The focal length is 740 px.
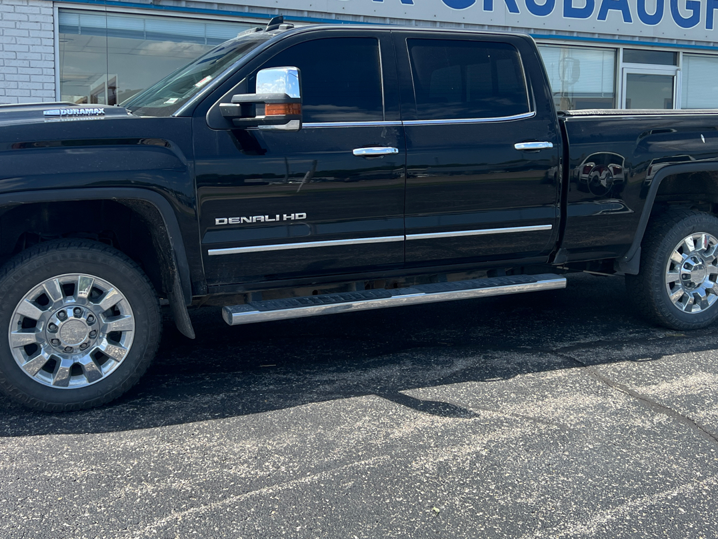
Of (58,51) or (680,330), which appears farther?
(58,51)

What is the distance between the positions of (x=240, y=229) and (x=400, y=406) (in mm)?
1279

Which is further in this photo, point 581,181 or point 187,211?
point 581,181

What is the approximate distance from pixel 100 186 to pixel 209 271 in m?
0.73

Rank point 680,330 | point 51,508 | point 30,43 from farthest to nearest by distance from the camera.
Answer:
1. point 30,43
2. point 680,330
3. point 51,508

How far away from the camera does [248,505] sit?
293 cm

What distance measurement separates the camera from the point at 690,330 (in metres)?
5.44

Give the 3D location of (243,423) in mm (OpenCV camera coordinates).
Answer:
(-567, 755, 3716)

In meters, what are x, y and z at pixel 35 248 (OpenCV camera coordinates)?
(-1.63, -0.11, 3.77)

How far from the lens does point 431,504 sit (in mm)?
2939

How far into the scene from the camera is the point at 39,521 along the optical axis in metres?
2.82

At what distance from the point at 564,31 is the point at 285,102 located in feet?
24.8

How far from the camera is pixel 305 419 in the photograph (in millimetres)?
3766

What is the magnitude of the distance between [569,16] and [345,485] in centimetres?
885

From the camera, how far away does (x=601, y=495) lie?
302cm

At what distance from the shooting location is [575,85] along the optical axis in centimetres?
1046

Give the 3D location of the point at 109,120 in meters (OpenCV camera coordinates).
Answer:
(-1.29, -0.77, 3.81)

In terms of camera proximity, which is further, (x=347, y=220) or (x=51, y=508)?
(x=347, y=220)

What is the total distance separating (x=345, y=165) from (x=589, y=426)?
190 centimetres

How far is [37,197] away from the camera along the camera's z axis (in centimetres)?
363

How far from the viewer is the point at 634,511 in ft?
9.54

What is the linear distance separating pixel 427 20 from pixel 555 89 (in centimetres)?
225

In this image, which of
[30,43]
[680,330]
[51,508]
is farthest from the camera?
[30,43]
